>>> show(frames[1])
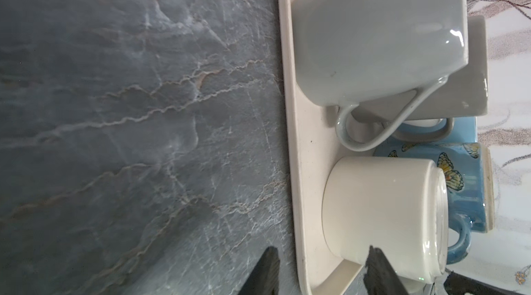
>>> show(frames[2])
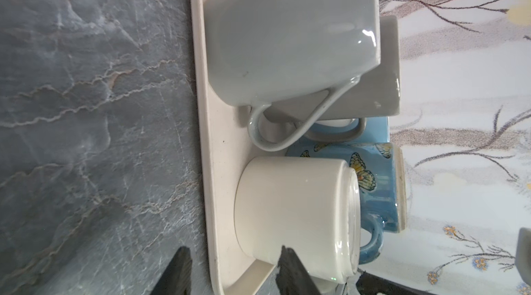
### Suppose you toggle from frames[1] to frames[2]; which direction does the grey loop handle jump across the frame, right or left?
Left.

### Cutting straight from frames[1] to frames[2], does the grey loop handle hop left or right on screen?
Left.

